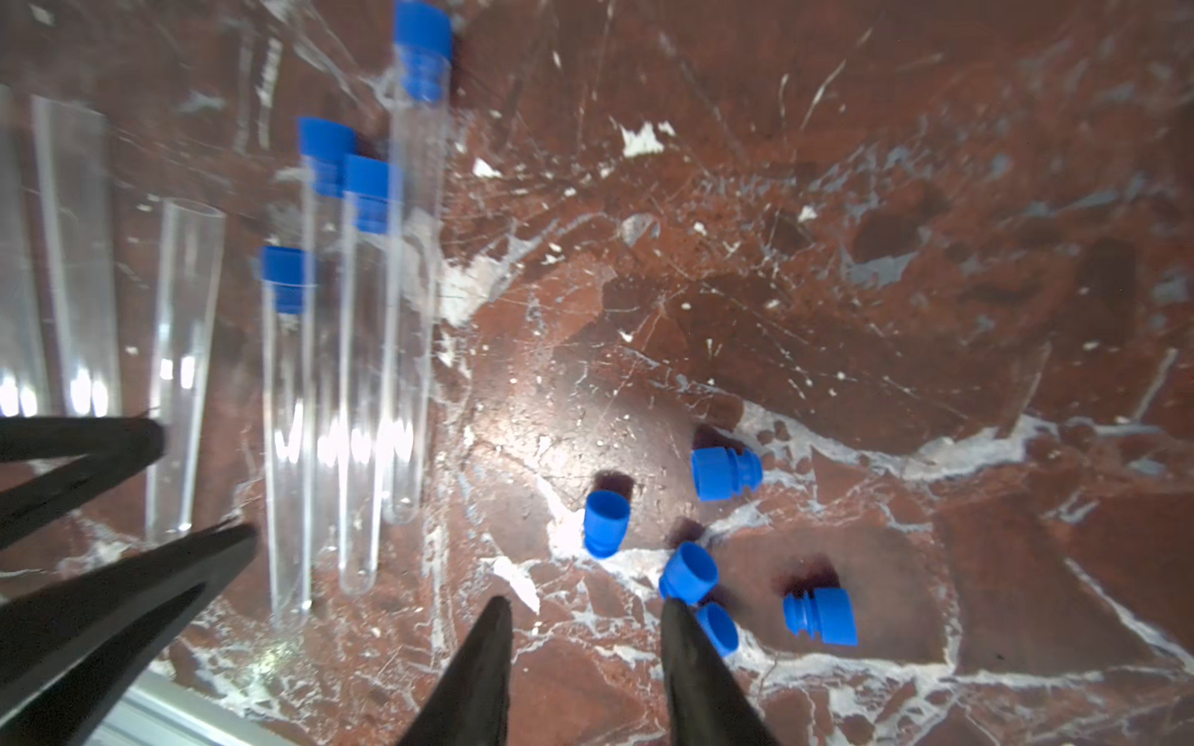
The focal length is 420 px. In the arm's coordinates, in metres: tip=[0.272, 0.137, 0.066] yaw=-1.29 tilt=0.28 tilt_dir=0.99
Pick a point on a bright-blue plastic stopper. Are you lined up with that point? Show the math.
Bright-blue plastic stopper: at (727, 472)
Where the gripper would land: (614, 487)
Offset right in the image ~ 0.036 m
Offset up in the image ~ 0.014 m
Image right, in the arm's axes = (cos(yaw), sin(yaw)) = (cos(-1.29), sin(-1.29)) = (0.277, -0.961)
Image up, in the arm's axes = (-sin(yaw), cos(yaw)) = (0.961, 0.277)
Move = offset right * image right + offset up * image up = 0.036 * (0.277, -0.961) + 0.014 * (0.961, 0.277) = (0.023, -0.031) m
New position = tip + move = (0.272, 0.137) + (0.023, -0.031) = (0.295, 0.106) m
Distance to move = sqrt(0.023**2 + (-0.031)**2) = 0.039 m
Lined up (within 0.02 m)? 0.039 >= 0.02, so no
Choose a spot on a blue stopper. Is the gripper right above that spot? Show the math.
Blue stopper: at (607, 508)
Where the gripper would land: (614, 487)
Offset right in the image ~ -0.001 m
Offset up in the image ~ -0.005 m
Image right, in the arm's axes = (cos(yaw), sin(yaw)) = (cos(-1.29), sin(-1.29)) = (0.277, -0.961)
Image up, in the arm's axes = (-sin(yaw), cos(yaw)) = (0.961, 0.277)
Move = offset right * image right + offset up * image up = -0.001 * (0.277, -0.961) + (-0.005) * (0.961, 0.277) = (-0.005, 0.000) m
New position = tip + move = (0.272, 0.137) + (-0.005, 0.000) = (0.267, 0.137) m
Distance to move = sqrt((-0.005)**2 + 0.000**2) = 0.005 m
Lined up (within 0.02 m)? 0.005 < 0.02, so yes
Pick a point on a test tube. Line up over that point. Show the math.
Test tube: at (193, 224)
Where the gripper would land: (614, 487)
Offset right in the image ~ -0.162 m
Offset up in the image ~ 0.084 m
Image right, in the arm's axes = (cos(yaw), sin(yaw)) = (cos(-1.29), sin(-1.29)) = (0.277, -0.961)
Image up, in the arm's axes = (-sin(yaw), cos(yaw)) = (0.961, 0.277)
Move = offset right * image right + offset up * image up = -0.162 * (0.277, -0.961) + 0.084 * (0.961, 0.277) = (0.036, 0.179) m
New position = tip + move = (0.272, 0.137) + (0.036, 0.179) = (0.308, 0.316) m
Distance to move = sqrt(0.036**2 + 0.179**2) = 0.183 m
Lined up before the move (within 0.02 m)? 0.183 >= 0.02, so no
